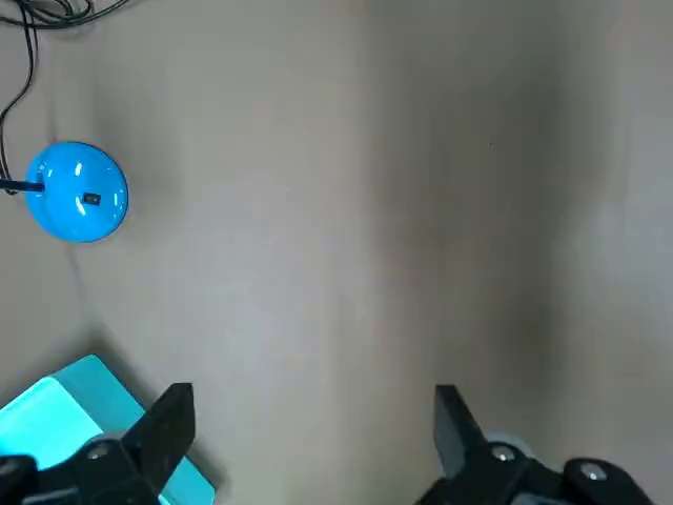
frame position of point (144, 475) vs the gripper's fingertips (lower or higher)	lower
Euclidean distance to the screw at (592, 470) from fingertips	9.3 centimetres
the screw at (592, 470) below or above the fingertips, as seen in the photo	below
